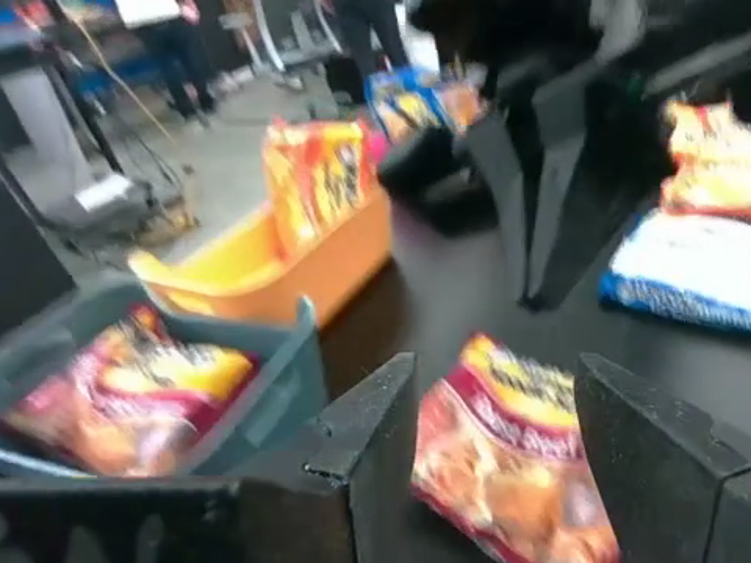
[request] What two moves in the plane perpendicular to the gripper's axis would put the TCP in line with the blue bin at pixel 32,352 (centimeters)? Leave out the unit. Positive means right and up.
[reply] -29.1, -10.0
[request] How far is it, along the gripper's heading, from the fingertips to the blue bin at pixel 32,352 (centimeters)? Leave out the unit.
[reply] 20.1
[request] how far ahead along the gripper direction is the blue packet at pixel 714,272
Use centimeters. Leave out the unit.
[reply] 25.0
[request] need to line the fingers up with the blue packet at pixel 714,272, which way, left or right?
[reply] right
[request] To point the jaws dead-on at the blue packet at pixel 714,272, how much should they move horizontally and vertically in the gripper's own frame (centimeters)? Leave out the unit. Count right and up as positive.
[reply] 17.8, -6.0
